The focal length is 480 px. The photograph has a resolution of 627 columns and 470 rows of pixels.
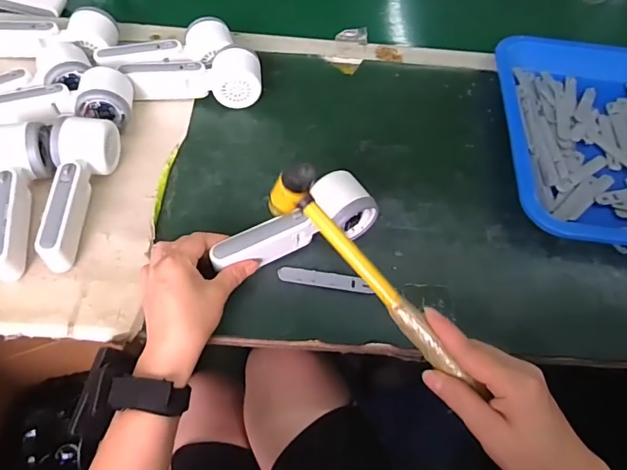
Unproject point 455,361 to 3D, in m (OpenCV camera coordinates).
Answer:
(0.102, 0.091, 0.348)

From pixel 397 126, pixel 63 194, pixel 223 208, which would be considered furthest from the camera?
pixel 397 126

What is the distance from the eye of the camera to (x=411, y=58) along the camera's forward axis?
673 mm

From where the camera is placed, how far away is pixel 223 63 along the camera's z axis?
1.839 feet

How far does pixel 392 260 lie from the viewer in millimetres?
490

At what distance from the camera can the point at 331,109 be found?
0.610 m

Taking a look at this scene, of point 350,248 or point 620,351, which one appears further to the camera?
point 620,351

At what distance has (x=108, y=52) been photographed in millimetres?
563

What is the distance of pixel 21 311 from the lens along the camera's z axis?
1.366ft

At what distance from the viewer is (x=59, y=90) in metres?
0.515

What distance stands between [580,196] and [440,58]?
0.271 metres

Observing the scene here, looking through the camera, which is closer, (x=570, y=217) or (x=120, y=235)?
(x=120, y=235)

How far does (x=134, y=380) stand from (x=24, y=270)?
6.68 inches

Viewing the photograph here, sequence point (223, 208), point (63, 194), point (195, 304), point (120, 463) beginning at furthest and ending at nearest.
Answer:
point (223, 208)
point (63, 194)
point (195, 304)
point (120, 463)

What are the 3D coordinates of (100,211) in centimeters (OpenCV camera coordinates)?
(-21.8, -2.4, 47.7)

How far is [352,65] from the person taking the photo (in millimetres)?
649

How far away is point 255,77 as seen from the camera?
1.846 feet

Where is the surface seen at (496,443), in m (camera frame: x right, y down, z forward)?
(0.120, 0.137, 0.321)

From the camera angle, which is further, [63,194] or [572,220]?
[572,220]

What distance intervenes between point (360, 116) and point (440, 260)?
8.55 inches

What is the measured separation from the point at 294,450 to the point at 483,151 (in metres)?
0.409

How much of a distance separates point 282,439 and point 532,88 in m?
0.544

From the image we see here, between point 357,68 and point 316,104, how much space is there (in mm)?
87
